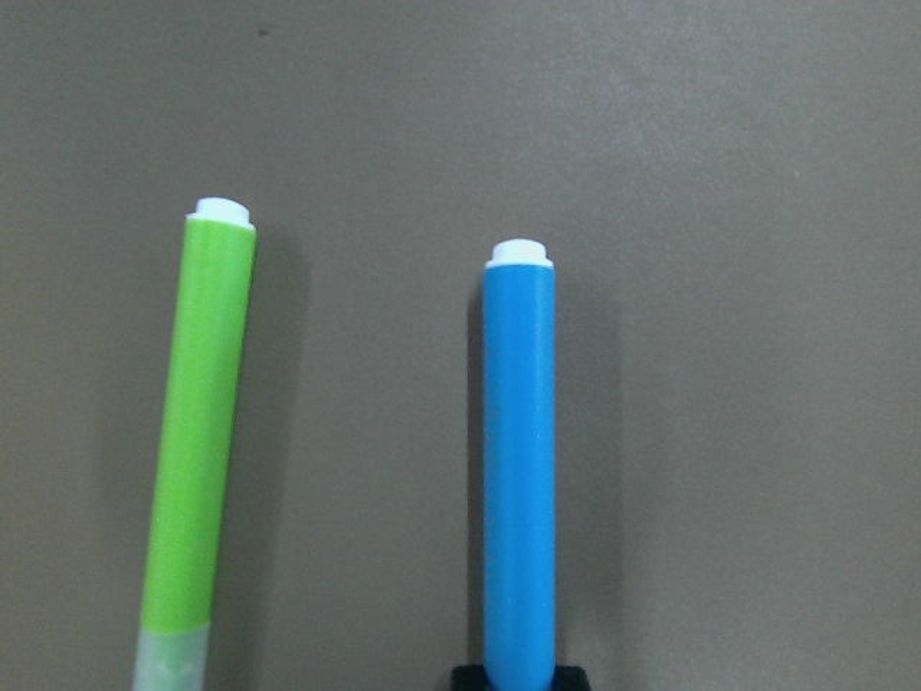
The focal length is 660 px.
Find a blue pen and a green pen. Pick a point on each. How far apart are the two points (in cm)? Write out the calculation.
Blue pen: pixel (520, 579), depth: about 13.8 cm
Green pen: pixel (219, 251), depth: about 14.8 cm
Difference across the image: about 9.6 cm
Depth difference = 14.8 - 13.8 = 1.0 cm
Distance = sqrt(difference across the image^2 + depth difference^2) = sqrt(9.6^2 + 1.0^2) = 9.7 cm
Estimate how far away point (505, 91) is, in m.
0.161
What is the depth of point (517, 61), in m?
0.161
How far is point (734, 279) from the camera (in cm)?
15.8
